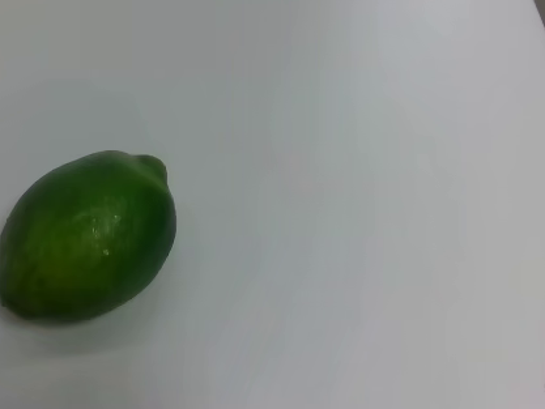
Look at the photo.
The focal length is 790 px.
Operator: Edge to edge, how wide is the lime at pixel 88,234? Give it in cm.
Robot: 7.7 cm
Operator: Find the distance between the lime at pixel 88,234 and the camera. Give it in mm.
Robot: 335 mm
